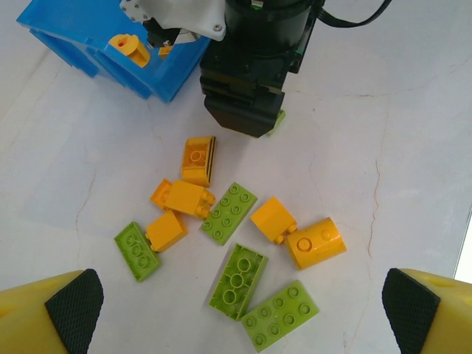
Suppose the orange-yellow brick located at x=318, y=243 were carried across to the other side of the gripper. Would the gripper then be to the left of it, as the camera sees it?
no

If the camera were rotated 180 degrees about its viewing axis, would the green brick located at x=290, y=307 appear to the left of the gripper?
yes

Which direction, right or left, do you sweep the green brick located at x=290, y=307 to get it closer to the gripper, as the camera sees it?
left

